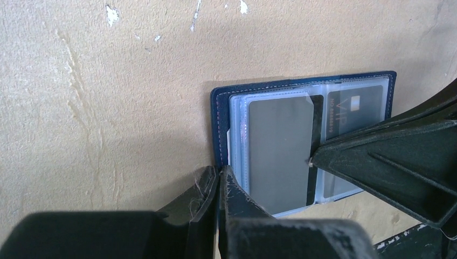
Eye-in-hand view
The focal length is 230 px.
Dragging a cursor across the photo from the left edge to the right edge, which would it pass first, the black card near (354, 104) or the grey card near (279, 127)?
The grey card
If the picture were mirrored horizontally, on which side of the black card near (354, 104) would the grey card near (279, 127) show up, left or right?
Right
